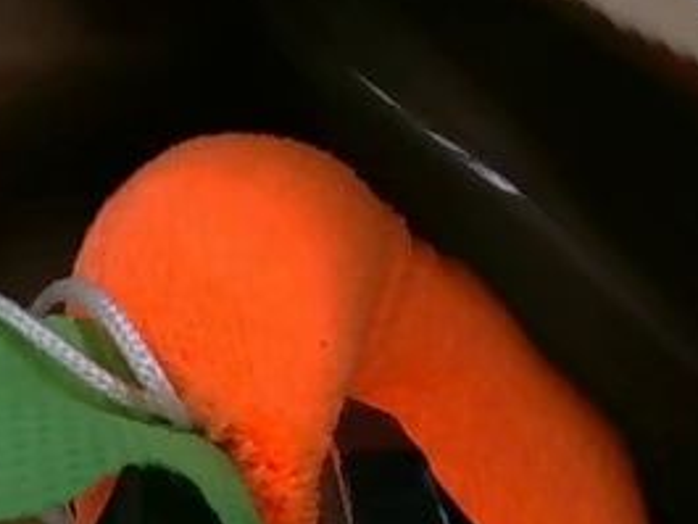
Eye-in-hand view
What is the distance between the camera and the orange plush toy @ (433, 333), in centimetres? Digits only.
12.4
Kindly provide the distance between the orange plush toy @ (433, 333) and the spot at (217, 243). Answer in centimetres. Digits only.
4.0
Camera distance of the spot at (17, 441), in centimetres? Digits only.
7.8
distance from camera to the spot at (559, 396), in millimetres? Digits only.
141
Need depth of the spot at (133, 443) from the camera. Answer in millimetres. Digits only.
76
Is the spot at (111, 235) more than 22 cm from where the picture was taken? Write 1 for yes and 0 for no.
0
